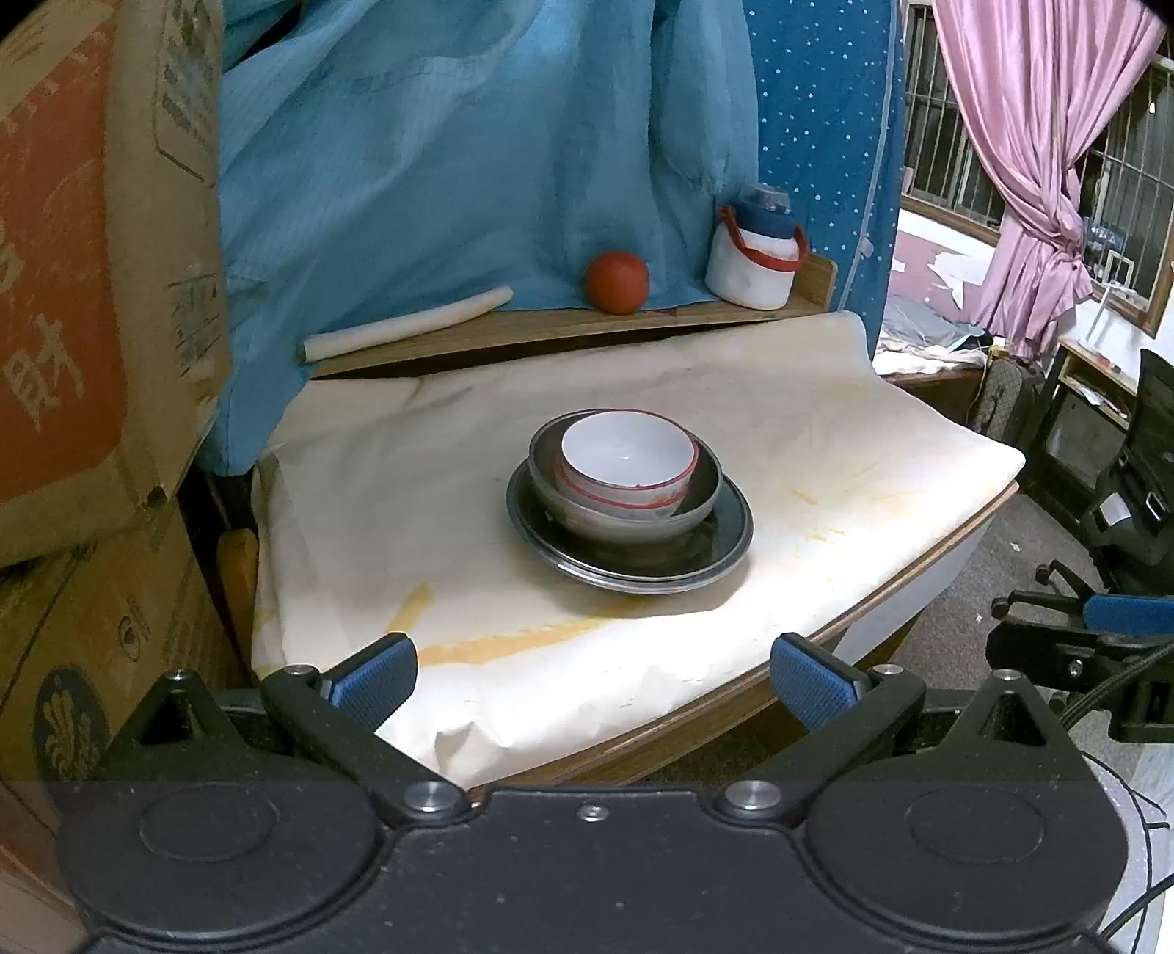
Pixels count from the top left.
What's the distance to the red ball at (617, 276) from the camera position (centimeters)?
53.3 centimeters.
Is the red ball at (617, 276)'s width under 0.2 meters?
Yes.
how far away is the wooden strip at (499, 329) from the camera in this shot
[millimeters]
497 millimeters.
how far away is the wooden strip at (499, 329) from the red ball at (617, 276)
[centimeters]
13.8 centimeters.
